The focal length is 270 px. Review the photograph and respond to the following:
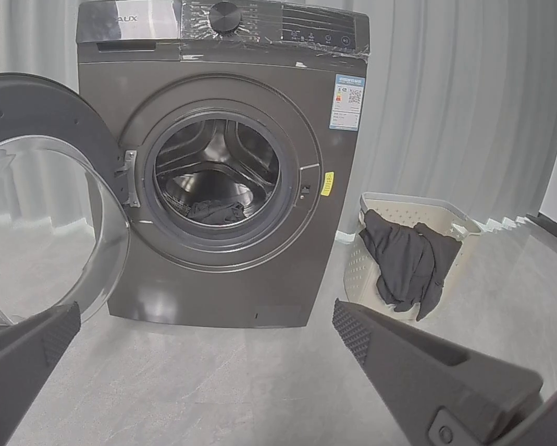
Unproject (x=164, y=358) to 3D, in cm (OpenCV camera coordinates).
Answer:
(-28.3, 38.1, 67.0)

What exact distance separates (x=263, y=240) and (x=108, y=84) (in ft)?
1.610

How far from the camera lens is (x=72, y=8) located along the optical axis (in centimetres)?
59.9

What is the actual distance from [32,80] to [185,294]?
61.4 cm

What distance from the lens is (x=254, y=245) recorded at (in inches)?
26.12

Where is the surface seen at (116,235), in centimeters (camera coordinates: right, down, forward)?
(-26.9, 3.0, 40.9)

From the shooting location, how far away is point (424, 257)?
0.771 meters

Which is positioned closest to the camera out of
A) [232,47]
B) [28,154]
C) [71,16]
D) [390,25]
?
[28,154]

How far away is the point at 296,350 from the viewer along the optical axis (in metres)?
0.793

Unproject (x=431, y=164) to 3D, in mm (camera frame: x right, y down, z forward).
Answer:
(785, -261, 1327)

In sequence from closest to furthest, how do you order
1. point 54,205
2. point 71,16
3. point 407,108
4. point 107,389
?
1. point 54,205
2. point 107,389
3. point 71,16
4. point 407,108

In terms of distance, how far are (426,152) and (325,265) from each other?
947 mm

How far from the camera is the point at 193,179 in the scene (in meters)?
0.848

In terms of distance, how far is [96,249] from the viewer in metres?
0.430

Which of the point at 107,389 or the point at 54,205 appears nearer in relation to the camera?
the point at 54,205

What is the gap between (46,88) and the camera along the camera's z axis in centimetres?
24.6

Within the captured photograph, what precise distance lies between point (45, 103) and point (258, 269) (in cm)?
58.5

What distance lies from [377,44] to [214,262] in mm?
1061

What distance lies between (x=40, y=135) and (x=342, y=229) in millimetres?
1292

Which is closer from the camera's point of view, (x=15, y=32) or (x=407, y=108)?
(x=15, y=32)

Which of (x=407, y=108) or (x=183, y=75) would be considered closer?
(x=183, y=75)

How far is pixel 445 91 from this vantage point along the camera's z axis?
115.6 cm

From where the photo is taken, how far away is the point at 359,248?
36.82 inches
